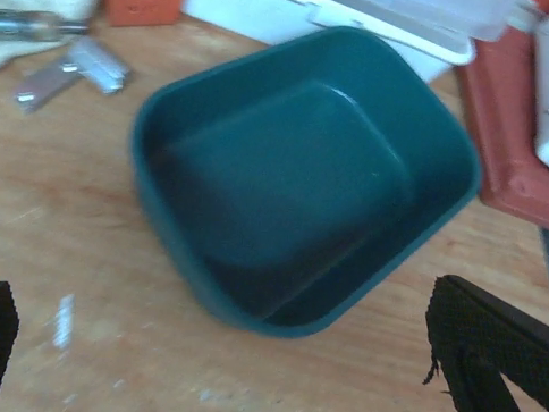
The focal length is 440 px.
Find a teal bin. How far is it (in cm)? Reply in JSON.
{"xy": [301, 165], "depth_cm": 35.1}
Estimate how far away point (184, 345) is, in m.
0.263
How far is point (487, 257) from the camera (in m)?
0.370
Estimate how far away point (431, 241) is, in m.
0.360
